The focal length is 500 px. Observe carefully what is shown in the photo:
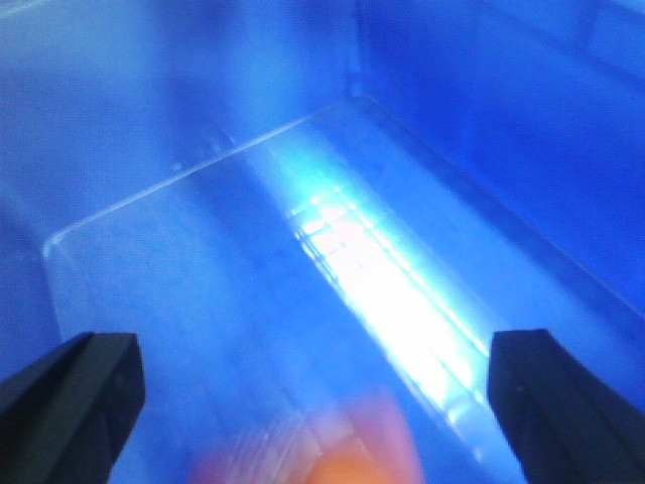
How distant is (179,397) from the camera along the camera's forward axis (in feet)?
0.961

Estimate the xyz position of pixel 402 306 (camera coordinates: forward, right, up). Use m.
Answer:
(0.301, 0.056, -0.052)

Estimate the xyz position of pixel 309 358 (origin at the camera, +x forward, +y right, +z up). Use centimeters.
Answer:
(28.6, 0.1, -8.0)

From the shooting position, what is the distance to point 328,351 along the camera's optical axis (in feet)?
0.940

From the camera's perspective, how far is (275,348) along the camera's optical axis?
0.969 feet

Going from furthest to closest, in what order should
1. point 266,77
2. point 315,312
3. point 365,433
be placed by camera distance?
1. point 266,77
2. point 315,312
3. point 365,433

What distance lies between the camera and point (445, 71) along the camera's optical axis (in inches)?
13.01

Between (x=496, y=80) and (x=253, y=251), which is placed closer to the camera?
(x=496, y=80)

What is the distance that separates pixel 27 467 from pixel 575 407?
0.085m

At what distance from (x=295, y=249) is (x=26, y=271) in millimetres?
180

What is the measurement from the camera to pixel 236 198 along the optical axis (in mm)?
389

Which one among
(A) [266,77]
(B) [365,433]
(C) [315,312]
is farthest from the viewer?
(A) [266,77]

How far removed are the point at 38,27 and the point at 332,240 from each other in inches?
8.56

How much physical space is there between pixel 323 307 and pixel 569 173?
0.159 metres

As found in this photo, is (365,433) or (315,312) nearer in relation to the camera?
(365,433)

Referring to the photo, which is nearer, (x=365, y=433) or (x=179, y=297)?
(x=365, y=433)

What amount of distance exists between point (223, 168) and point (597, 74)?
254 mm

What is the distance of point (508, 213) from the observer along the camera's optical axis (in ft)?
1.045

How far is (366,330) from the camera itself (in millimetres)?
293

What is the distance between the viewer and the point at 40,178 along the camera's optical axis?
0.328 meters

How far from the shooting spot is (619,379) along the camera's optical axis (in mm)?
275

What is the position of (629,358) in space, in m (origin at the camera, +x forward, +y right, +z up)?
(0.274, 0.174, -0.076)

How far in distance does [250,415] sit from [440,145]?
0.744 feet
